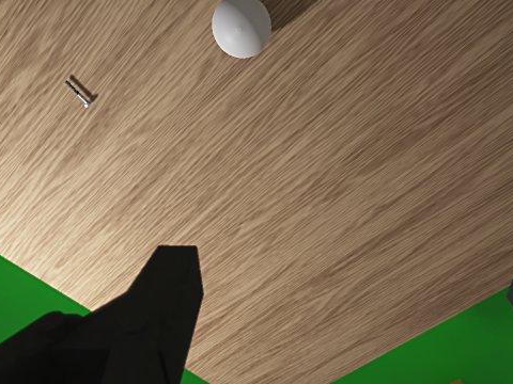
Between the bolt at (76, 92) and the ball at (242, 27), how far is it?
[A] 59.7 centimetres
[B] 42.0 centimetres
[C] 29.5 centimetres
[D] 20.7 centimetres
-> D
How far would I have to move to get from the surface at (485, 205) to the surface at (231, 46) in a straight line?
[A] 57.6 centimetres
[B] 37.7 centimetres
[C] 16.1 centimetres
[D] 24.6 centimetres
-> B
Work out how far the surface at (166, 313) is from the surface at (297, 190).
[A] 19.3 centimetres
[B] 83.8 centimetres
[C] 40.2 centimetres
[D] 174.7 centimetres
-> C
How do the surface at (231, 46) and the bolt at (76, 92) compare, which is closer to the camera?
[A] the bolt at (76, 92)
[B] the surface at (231, 46)
-> B
Camera distance of the ball at (242, 27)?
[A] 152.0 centimetres
[B] 70.4 centimetres
[C] 32.6 centimetres
-> C
Could you estimate how far the surface at (297, 190) is from the camera?
[A] 118.0 centimetres
[B] 46.6 centimetres
[C] 29.3 centimetres
[D] 74.2 centimetres
-> B
The surface at (166, 313) is how far from the camera?
[A] 7.1 centimetres
[B] 13.6 centimetres
-> A
